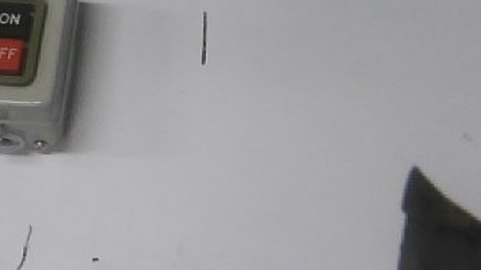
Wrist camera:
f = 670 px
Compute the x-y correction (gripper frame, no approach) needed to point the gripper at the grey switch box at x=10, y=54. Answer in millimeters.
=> 83 millimeters to the left, 36 millimeters down
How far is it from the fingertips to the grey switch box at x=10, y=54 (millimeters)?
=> 223 millimeters
